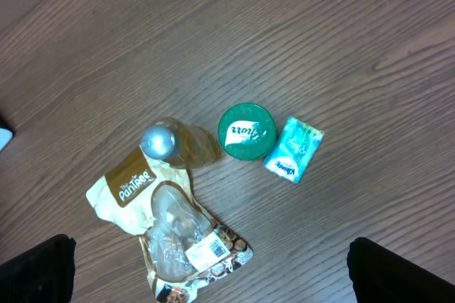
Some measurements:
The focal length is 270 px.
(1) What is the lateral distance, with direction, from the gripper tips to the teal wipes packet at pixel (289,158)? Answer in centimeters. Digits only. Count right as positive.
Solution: 9.0
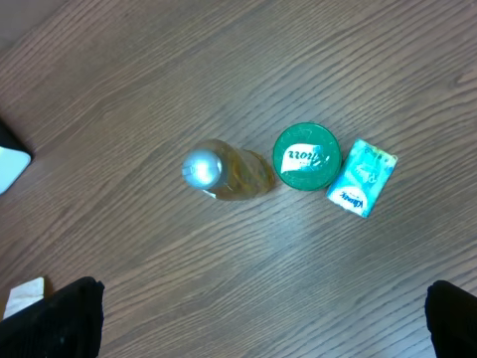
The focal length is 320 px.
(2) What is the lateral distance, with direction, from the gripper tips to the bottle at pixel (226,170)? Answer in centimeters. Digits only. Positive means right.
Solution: -3.5
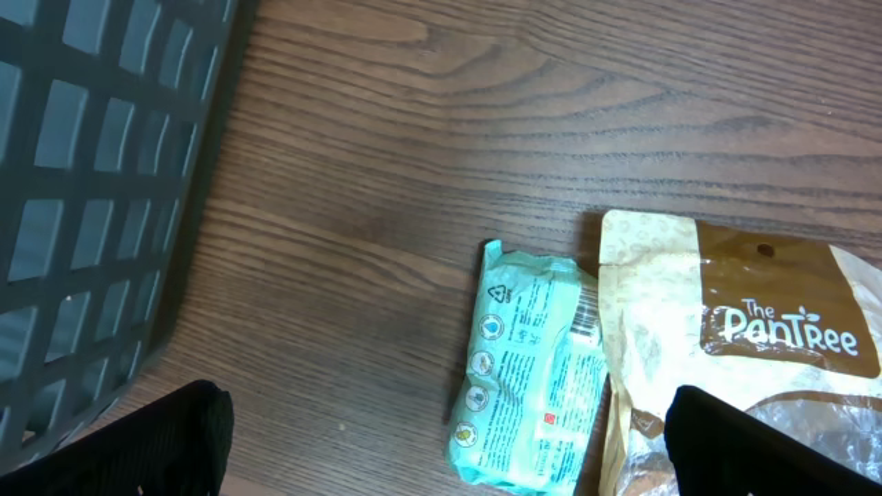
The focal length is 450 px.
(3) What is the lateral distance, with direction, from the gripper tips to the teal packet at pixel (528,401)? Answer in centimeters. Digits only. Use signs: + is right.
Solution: 4.4
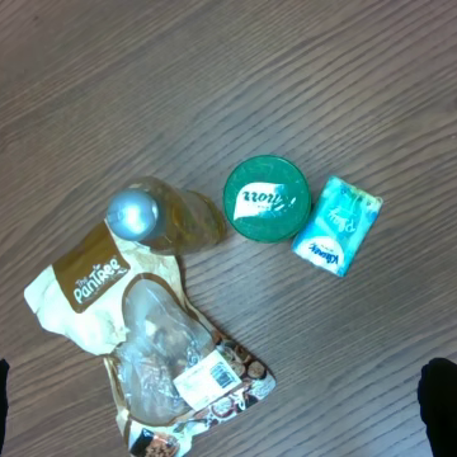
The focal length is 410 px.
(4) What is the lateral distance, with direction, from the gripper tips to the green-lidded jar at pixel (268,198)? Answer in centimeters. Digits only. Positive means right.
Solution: 3.1
